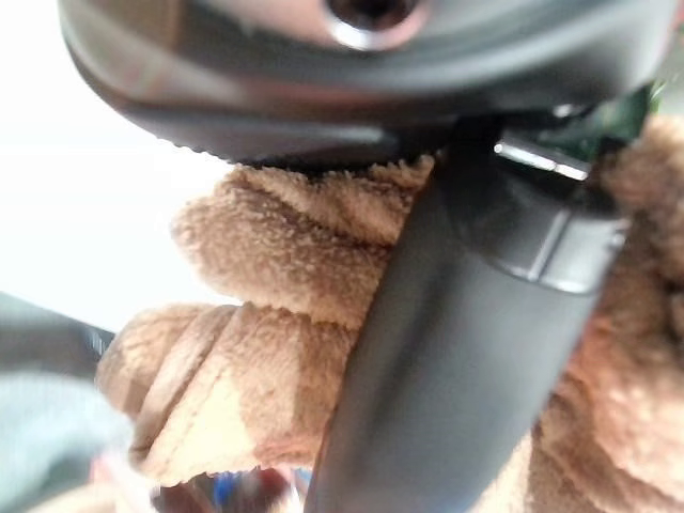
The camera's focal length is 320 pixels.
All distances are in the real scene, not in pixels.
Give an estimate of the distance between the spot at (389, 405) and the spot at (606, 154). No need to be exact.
7 cm
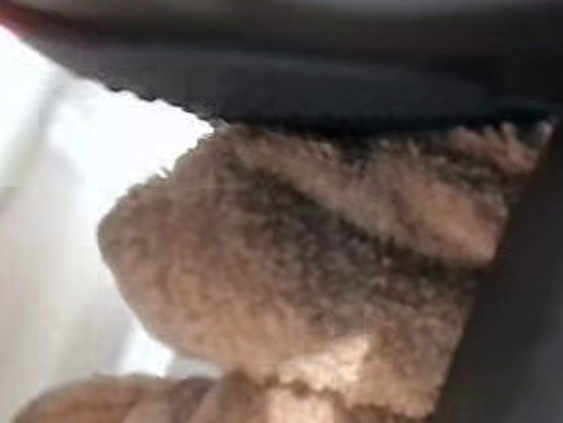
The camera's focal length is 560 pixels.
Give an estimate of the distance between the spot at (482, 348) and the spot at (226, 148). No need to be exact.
4 cm
